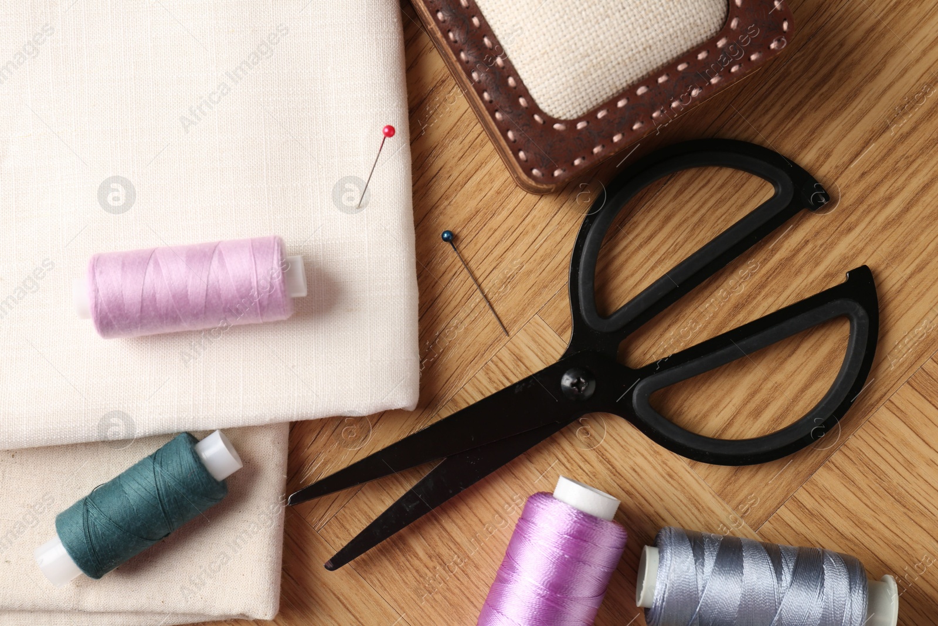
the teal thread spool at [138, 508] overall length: 6.2 cm
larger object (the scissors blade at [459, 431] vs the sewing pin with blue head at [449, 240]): the scissors blade
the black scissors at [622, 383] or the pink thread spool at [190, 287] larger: the black scissors
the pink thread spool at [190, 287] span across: 2.2 cm
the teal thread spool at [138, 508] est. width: 2.1 cm
